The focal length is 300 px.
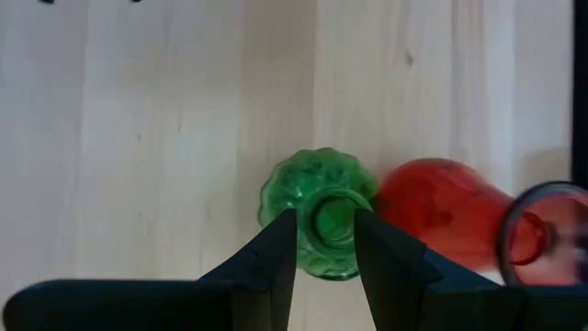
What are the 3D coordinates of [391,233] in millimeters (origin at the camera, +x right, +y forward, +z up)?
(27, 83, -18)

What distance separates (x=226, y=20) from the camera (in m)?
0.189

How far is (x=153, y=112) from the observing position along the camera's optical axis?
185 millimetres

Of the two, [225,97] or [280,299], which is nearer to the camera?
[280,299]

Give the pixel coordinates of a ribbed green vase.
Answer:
(312, 179)

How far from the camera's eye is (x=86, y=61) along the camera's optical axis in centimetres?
18.1

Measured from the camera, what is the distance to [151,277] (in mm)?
184

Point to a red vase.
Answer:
(432,207)

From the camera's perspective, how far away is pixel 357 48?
198 millimetres

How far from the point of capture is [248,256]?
68mm

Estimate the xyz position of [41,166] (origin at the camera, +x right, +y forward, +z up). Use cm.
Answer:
(-15.4, 17.8, 0.1)

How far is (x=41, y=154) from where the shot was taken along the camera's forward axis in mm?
178

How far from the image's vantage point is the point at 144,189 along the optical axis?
0.604ft

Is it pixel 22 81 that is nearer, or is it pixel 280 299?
pixel 280 299

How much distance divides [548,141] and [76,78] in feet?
1.046

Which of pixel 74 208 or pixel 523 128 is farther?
pixel 523 128

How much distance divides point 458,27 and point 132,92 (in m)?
0.222

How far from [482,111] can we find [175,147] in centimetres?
20.9

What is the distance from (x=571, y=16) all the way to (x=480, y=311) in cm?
27.5
